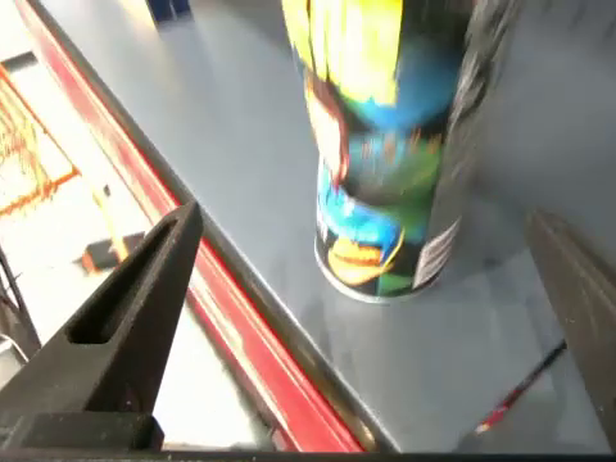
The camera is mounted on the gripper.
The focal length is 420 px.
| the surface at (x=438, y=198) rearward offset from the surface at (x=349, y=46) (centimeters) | 4.4 |
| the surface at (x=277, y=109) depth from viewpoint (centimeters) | 29.5 |
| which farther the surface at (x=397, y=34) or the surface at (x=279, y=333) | surface at (x=279, y=333) |
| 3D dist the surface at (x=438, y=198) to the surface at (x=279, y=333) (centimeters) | 10.3 |
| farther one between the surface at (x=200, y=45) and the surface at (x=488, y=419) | surface at (x=200, y=45) |
